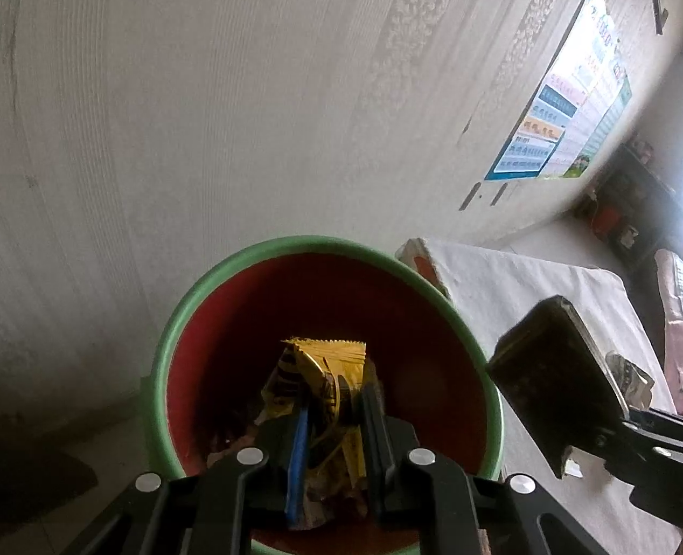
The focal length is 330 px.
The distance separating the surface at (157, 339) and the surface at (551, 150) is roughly 1.097 metres.
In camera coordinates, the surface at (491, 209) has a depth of 0.864 metres.
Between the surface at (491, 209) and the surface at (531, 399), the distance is 0.853 metres.
